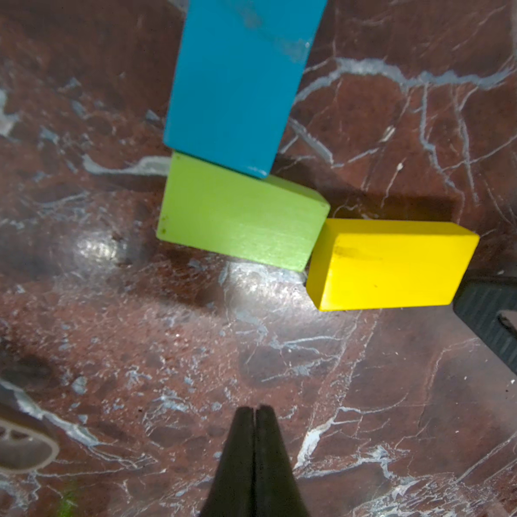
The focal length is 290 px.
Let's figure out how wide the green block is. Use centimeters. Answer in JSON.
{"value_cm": 2.4}
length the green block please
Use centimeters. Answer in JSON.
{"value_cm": 4.9}
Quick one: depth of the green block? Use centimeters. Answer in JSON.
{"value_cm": 8.7}
